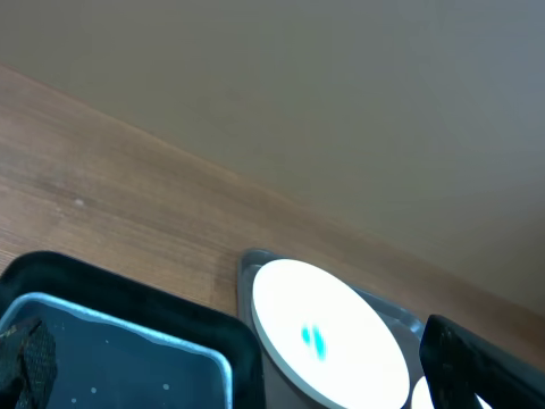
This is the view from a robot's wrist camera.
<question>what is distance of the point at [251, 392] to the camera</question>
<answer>From the lens, the point at [251, 392] is about 274 mm away.</answer>
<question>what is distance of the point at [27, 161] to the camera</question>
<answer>From the lens, the point at [27, 161] is about 366 mm away.</answer>
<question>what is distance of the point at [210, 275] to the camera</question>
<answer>From the lens, the point at [210, 275] is about 383 mm away.</answer>
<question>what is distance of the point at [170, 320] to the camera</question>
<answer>From the lens, the point at [170, 320] is about 280 mm away.</answer>
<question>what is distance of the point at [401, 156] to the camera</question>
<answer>From the lens, the point at [401, 156] is about 650 mm away.</answer>
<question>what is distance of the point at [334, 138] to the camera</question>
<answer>From the lens, the point at [334, 138] is about 621 mm away.</answer>
